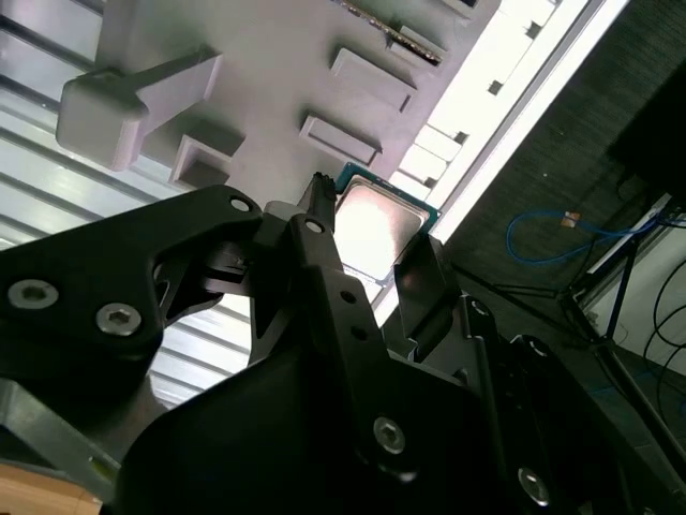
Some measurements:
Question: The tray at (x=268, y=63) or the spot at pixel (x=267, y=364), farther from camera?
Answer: tray at (x=268, y=63)

